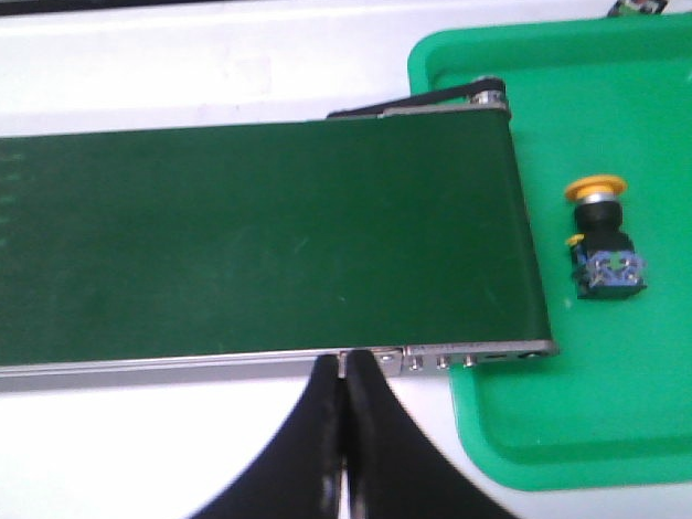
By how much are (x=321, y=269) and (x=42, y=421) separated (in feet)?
0.664

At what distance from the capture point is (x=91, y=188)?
1.081 feet

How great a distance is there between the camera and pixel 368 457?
7.5 cm

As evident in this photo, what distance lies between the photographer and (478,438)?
0.995 ft

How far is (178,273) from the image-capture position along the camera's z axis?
307 mm

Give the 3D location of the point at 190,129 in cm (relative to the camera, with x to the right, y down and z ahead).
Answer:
(-9.9, -8.2, 34.4)

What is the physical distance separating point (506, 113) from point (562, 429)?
0.196m

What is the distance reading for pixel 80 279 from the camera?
0.306 m

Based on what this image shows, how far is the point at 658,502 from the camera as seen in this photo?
312 millimetres

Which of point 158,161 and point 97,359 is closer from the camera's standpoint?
point 97,359

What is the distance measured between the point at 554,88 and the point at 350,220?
8.95 inches

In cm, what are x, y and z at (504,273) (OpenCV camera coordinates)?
(8.7, 0.8, 29.9)

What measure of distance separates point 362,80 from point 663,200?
0.240 meters

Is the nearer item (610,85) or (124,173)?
(124,173)

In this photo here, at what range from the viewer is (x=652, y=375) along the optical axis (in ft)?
1.117

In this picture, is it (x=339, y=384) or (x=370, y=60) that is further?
(x=370, y=60)

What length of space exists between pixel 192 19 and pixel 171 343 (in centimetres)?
31.2

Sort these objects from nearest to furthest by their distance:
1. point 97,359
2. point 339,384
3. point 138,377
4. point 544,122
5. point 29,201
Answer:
point 339,384, point 97,359, point 29,201, point 138,377, point 544,122

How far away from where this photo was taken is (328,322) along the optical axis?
293 mm

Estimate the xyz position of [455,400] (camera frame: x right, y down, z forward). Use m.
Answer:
(0.063, 0.080, 0.314)

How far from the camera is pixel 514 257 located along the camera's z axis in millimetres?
303

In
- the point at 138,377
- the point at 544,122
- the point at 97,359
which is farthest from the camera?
the point at 544,122

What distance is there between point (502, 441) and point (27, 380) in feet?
0.879
